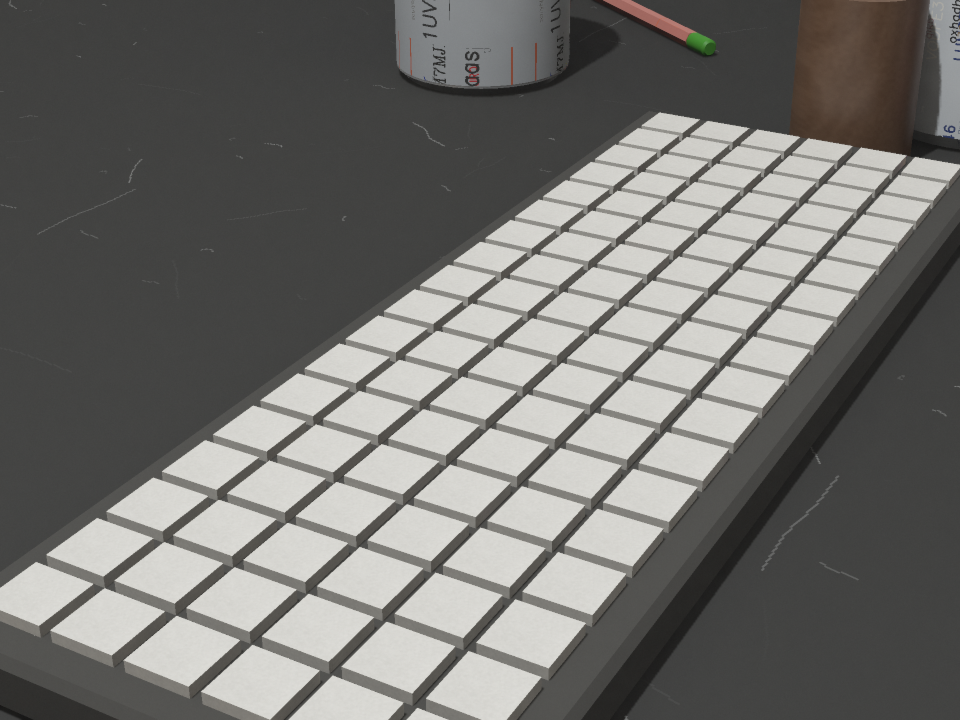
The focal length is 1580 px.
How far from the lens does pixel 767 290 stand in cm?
44.9

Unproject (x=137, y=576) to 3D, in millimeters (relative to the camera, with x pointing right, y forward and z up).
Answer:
(-72, 331, -45)

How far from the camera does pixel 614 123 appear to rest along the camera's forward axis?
622 mm

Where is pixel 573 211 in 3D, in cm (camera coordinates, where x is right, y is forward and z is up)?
(3.0, 50.1, 4.7)

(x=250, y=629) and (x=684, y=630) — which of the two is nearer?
(x=250, y=629)

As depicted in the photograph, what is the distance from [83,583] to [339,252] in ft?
0.680

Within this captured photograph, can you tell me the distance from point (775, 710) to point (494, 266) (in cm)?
18.5

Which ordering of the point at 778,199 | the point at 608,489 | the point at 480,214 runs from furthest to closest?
the point at 480,214, the point at 778,199, the point at 608,489

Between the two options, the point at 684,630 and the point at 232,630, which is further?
the point at 684,630

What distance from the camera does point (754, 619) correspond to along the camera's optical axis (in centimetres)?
34.4

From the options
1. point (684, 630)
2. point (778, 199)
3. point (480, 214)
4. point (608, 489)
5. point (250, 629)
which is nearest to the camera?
point (250, 629)

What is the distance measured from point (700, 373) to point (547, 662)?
0.123 metres

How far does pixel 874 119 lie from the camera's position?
56.1 centimetres

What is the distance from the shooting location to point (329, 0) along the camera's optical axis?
781mm

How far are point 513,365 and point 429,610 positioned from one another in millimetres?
105

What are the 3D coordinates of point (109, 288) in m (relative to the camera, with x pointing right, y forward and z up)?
(-0.115, 0.493, 0.022)

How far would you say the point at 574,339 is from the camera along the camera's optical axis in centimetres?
42.3

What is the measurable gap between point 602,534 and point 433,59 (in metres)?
0.348

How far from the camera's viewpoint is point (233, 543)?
34.1 centimetres

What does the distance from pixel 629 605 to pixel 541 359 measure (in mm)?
103

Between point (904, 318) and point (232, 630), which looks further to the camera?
point (904, 318)

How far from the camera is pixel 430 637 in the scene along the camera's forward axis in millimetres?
312

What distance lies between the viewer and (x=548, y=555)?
1.119 ft
